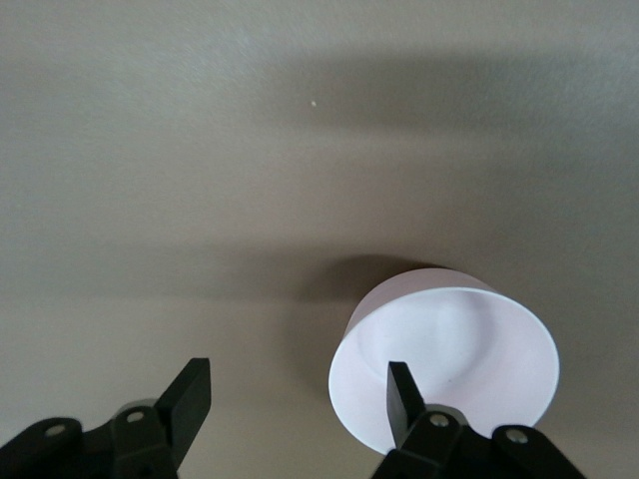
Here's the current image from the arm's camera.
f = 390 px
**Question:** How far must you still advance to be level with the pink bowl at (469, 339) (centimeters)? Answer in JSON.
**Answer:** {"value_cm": 7.9}

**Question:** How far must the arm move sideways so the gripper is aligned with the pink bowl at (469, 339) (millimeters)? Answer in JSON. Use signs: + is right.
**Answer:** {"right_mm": 103}

